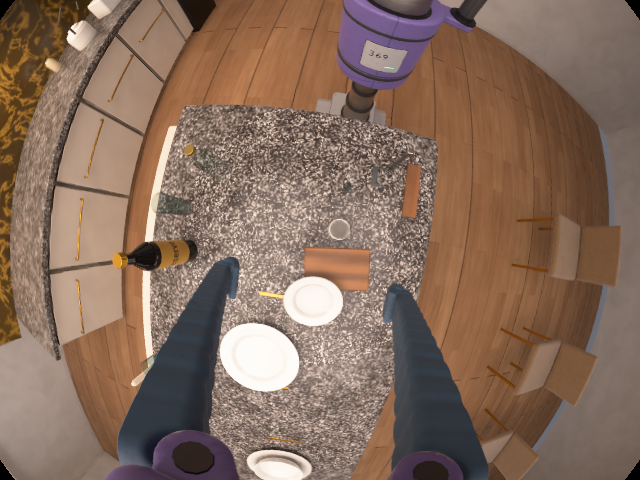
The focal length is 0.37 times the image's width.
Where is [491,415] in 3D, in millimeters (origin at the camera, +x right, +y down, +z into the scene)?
(1905, 1949, 1569)

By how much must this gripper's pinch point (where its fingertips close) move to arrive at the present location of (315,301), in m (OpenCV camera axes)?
(-0.004, 0.126, 0.407)

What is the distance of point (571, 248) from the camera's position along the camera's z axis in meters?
1.128

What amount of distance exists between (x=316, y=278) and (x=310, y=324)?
0.170 m

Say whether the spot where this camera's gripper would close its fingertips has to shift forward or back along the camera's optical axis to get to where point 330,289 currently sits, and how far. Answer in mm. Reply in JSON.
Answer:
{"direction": "forward", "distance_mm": 381}

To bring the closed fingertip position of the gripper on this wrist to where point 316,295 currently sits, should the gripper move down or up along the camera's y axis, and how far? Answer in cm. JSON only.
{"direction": "down", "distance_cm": 10.5}

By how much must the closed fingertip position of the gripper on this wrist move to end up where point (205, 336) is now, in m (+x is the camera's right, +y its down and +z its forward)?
(-0.042, -0.019, -0.204)

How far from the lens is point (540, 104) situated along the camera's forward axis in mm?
1637

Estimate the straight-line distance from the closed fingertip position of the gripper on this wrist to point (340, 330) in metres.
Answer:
0.495

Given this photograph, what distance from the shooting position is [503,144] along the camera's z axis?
1.634 metres

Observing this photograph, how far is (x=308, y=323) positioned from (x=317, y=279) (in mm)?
164

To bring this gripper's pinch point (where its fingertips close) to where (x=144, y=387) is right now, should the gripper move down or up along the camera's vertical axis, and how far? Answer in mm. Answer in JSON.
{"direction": "up", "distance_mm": 19}

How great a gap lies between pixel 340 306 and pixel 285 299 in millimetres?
169

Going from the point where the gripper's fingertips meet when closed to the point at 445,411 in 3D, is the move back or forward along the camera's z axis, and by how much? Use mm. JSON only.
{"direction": "back", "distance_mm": 238}

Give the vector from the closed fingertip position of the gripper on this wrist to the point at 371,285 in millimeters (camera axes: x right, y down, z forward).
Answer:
(174, 82, 428)

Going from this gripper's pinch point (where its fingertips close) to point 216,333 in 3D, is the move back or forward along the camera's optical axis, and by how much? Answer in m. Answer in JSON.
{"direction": "back", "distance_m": 0.187}

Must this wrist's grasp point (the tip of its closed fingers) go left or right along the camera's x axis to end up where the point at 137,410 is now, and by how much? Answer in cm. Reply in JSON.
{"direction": "left", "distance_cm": 3.9}

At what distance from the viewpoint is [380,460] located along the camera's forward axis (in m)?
1.699

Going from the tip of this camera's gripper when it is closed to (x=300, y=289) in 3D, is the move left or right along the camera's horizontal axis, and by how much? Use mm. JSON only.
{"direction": "left", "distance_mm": 48}

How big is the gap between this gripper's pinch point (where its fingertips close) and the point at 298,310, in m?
0.444
